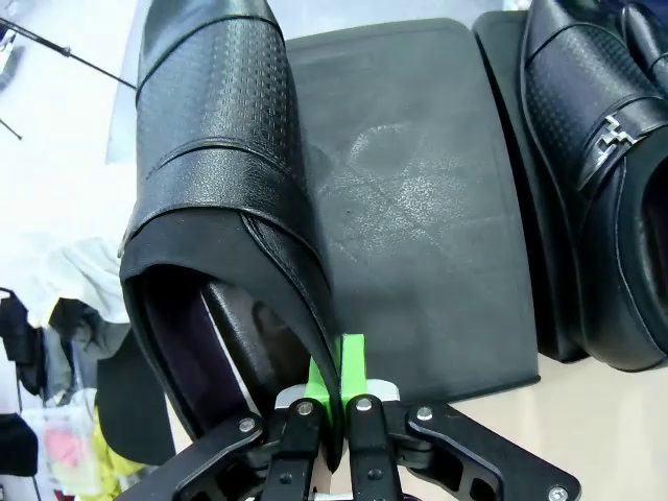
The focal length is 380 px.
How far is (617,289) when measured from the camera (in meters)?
0.148

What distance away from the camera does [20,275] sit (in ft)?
1.905

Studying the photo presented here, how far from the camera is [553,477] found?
6.9 centimetres

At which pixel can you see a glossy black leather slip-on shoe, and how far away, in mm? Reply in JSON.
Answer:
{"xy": [220, 157], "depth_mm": 110}

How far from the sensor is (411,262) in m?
0.220

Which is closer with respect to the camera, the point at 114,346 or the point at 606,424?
the point at 606,424

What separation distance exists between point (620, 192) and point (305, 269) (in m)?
0.148

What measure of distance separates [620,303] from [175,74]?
0.228m

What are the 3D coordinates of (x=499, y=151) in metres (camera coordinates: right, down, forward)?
(0.100, -0.066, 0.214)

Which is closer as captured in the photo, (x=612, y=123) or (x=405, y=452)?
(x=405, y=452)

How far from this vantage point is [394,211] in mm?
221

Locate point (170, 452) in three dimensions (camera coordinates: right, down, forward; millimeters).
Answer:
(-399, 463, 755)

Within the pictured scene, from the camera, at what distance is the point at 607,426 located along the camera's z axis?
0.807 feet

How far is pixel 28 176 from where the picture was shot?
4.885 feet

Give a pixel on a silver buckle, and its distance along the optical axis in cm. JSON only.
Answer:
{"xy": [615, 137], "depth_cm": 14.3}

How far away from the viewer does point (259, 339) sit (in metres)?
0.141

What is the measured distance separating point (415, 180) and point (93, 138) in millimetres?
1810

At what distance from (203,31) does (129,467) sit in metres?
1.391

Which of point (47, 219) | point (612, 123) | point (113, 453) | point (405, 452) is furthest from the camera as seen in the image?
point (113, 453)
